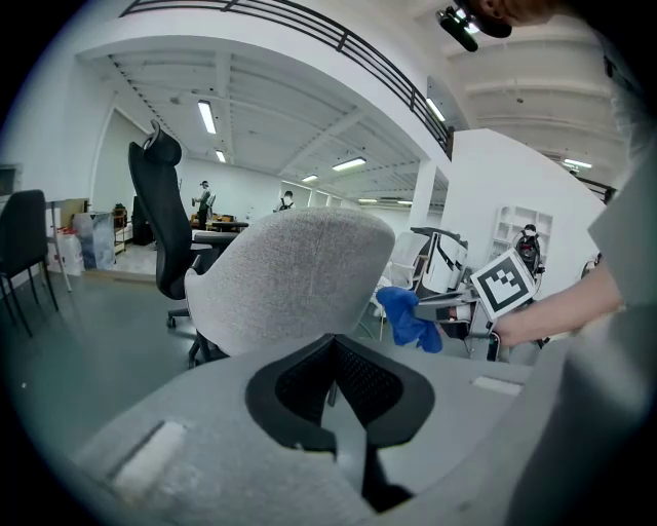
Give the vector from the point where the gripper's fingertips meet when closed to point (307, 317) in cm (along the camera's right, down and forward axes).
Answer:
(-4.1, 2.9, 10.1)

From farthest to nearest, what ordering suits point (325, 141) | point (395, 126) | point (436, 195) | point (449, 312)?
point (436, 195) > point (325, 141) > point (395, 126) > point (449, 312)

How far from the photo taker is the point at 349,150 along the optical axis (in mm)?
3148

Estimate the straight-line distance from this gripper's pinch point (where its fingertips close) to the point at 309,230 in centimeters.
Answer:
9.9

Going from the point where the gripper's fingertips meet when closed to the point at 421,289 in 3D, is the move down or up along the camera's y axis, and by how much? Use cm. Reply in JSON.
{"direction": "down", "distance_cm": 36.3}

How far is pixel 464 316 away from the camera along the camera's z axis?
181 millimetres

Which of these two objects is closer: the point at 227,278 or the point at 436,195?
the point at 227,278

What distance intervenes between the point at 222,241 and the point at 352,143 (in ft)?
11.34

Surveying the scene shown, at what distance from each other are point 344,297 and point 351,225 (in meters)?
0.11

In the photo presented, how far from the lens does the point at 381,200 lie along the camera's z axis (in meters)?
5.12

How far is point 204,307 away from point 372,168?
4.74 m

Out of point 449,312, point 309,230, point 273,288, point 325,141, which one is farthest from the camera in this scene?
point 325,141

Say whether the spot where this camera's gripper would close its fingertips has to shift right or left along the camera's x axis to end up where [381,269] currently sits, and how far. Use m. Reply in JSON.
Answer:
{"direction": "right", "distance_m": 0.082}

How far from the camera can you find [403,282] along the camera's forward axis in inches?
54.80

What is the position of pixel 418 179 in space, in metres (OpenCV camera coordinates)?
(1.625, -1.489, 2.463)

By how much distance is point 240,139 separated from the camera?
3095mm

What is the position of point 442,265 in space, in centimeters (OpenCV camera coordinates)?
(157.3, 8.4, 189.5)

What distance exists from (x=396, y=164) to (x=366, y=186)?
63.35 inches

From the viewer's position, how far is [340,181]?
483.4 cm

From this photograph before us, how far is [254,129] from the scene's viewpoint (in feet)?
8.75

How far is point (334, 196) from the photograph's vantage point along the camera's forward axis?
532.6 centimetres

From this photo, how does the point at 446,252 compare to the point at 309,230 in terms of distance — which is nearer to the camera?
the point at 309,230

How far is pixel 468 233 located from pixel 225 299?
3.62 metres

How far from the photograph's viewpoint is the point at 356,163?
310.4 cm

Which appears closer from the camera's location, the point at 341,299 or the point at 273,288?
the point at 273,288

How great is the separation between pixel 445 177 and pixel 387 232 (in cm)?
373.6

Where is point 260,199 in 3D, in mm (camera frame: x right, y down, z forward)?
(-2404, -2052, 4863)
